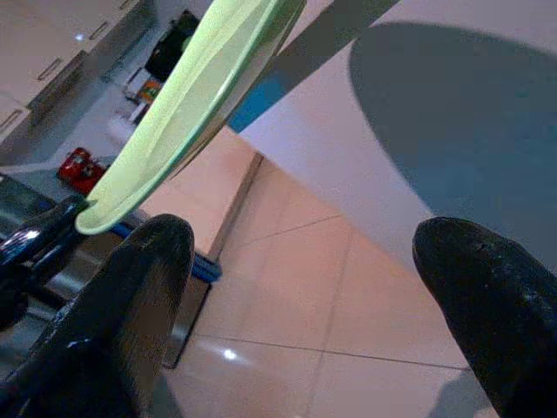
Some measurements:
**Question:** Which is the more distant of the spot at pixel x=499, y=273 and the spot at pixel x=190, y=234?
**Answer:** The spot at pixel x=190, y=234.

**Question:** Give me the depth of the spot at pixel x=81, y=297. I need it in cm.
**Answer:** 6.5 cm.

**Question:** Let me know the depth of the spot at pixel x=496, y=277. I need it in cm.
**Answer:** 6.9 cm.

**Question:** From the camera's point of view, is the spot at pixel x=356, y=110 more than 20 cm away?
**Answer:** Yes.

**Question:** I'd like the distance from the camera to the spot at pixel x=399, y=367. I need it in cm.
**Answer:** 88.6 cm.

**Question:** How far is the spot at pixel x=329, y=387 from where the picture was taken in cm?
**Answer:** 101.0 cm.

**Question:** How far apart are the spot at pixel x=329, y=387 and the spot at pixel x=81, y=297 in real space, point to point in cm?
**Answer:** 108.7 cm.

